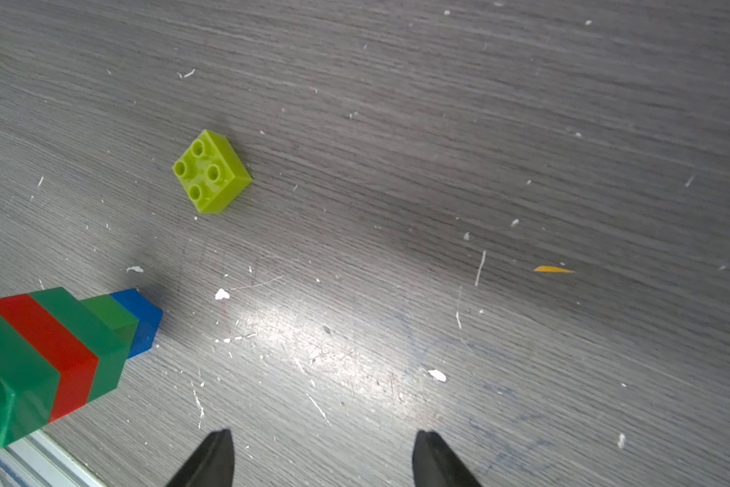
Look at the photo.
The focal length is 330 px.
Side offset from my fingertips to the red block at (41, 348)? 0.149 m to the left.
Compute the distance along the gripper's forward axis from the finger tips to the red block at (41, 348). 0.069 m.
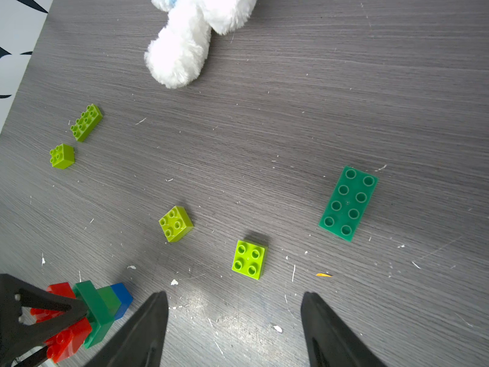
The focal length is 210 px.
Side offset from my fingertips to the long dark green brick at (348, 203)? 0.105 m to the right.
Compute the distance along the gripper's forward axis from the finger tips to the long lime brick at (86, 122). 0.328 m.
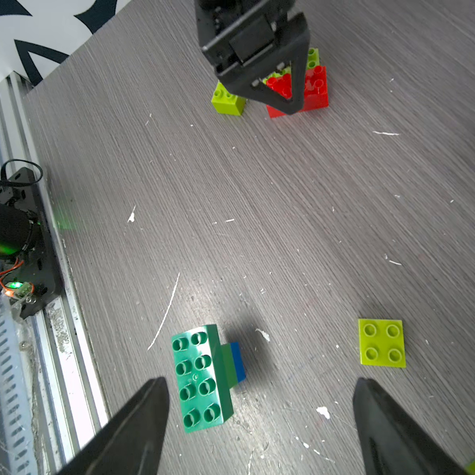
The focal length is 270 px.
Side offset from my fingertips to the lime square plate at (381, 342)? 0.086 m to the right.
Compute the distance along the gripper's forward axis from the finger tips to the partly built carrot. 0.068 m.
